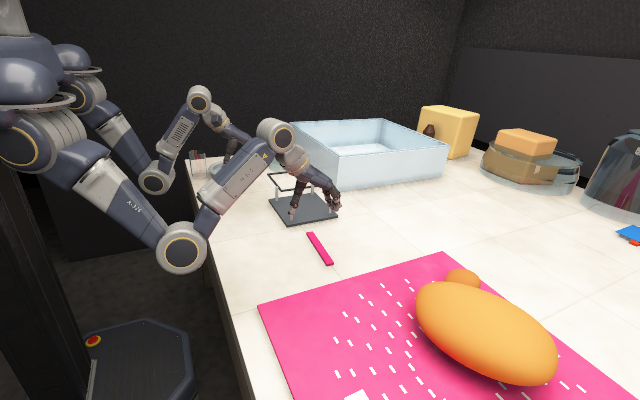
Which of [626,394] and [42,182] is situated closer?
[626,394]

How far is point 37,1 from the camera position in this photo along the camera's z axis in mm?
1357

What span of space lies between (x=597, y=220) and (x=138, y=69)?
2.250 meters

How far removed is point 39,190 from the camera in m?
2.655

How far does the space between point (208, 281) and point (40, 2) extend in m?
1.512

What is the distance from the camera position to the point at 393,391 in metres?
0.571

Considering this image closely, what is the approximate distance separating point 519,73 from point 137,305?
263.4cm

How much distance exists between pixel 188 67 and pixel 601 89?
2201 millimetres

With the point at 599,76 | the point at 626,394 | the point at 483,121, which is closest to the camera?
the point at 626,394

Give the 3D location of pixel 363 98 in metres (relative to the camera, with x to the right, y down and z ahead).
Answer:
(0.322, -0.751, 2.301)

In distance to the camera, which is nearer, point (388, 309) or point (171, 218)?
point (388, 309)

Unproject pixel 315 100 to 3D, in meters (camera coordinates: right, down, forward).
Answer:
(-0.031, -0.684, 2.139)

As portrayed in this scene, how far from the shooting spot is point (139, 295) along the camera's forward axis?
1.712 meters

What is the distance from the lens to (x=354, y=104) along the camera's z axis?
2290 millimetres

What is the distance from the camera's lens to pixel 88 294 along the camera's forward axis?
1692mm

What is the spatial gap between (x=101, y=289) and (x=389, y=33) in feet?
7.910

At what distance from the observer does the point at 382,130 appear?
193.9cm

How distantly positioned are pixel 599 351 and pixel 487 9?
229.5cm

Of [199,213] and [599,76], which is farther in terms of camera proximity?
[599,76]

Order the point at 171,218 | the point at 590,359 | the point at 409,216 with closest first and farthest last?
the point at 590,359 < the point at 409,216 < the point at 171,218

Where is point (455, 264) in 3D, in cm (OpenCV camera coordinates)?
(40.3, 19.2, 92.4)

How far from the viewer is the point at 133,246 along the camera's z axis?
2028 millimetres

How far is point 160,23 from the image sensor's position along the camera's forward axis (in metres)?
1.579
